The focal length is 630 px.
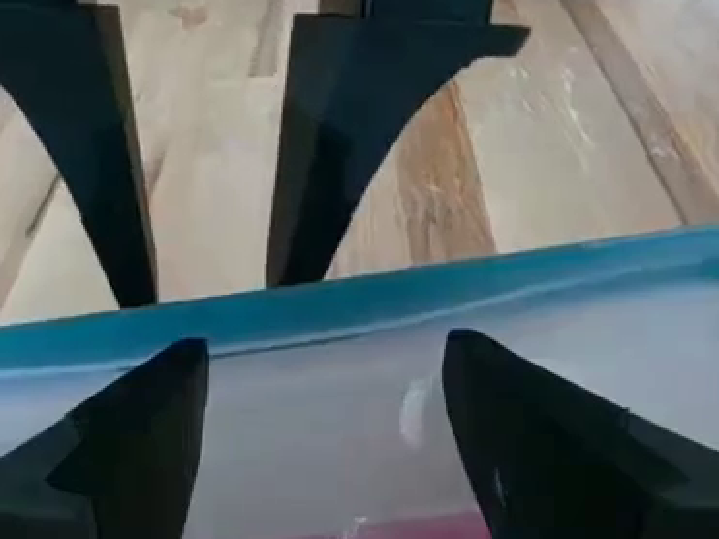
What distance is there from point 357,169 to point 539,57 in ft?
0.539

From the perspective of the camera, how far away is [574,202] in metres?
0.198

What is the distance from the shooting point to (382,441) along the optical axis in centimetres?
14.4

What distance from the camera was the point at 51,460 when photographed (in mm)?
60

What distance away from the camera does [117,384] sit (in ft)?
0.266

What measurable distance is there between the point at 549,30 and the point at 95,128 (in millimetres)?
211

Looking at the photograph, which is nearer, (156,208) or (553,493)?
(553,493)

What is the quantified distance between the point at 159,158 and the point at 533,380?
156mm

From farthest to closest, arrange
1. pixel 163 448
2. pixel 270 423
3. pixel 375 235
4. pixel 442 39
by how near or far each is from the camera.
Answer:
pixel 375 235, pixel 270 423, pixel 442 39, pixel 163 448

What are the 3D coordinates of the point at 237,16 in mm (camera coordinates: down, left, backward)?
(-109, 53, -264)

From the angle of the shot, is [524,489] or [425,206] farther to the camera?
[425,206]

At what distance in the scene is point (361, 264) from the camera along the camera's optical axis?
0.180m

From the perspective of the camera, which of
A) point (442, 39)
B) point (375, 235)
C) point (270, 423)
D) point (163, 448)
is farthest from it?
point (375, 235)

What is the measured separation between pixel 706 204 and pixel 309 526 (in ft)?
0.486

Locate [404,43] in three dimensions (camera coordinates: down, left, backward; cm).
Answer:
(-3.5, -0.6, -9.8)

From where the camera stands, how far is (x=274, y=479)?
0.137 meters

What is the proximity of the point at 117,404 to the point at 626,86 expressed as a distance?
217 mm

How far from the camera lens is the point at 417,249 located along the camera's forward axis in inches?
7.24

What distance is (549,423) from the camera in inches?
3.10

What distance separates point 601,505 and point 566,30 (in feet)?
0.751

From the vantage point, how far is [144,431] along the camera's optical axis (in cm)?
6.9

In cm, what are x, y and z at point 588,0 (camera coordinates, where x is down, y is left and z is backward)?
(-11.1, -9.3, -27.2)
